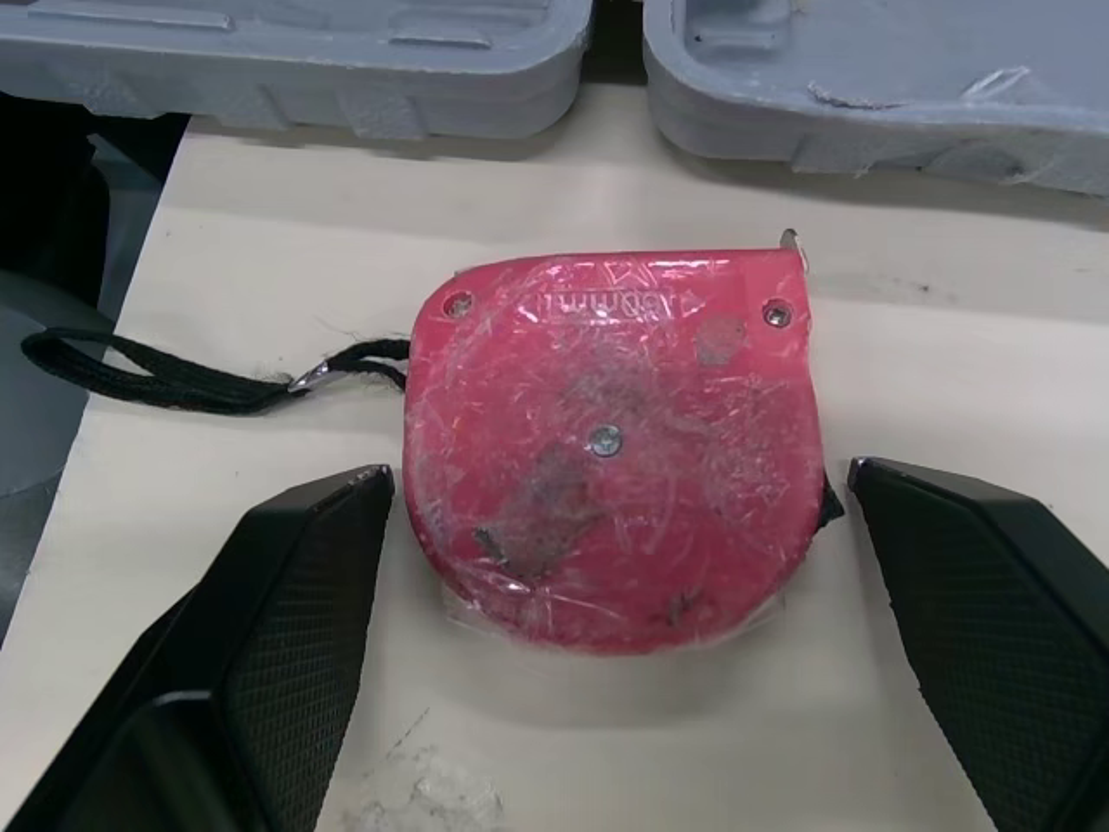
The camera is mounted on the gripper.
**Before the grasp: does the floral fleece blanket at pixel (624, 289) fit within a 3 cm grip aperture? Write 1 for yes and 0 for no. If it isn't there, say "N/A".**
N/A

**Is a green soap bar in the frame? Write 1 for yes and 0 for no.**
0

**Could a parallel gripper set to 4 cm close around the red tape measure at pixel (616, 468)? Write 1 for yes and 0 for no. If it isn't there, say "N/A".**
0

